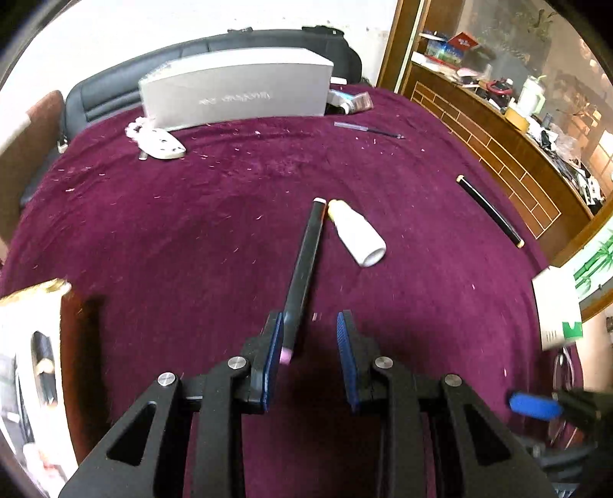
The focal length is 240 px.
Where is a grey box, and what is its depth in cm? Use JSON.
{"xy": [238, 92], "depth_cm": 26.7}
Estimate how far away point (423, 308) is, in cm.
18.3
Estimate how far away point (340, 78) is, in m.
1.048
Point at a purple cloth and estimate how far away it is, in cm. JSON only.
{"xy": [192, 230], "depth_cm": 19.8}
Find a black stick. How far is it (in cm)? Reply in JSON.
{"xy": [307, 264], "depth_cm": 18.0}
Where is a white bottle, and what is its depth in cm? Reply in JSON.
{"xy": [358, 236], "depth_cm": 18.5}
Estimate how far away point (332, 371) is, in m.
0.150
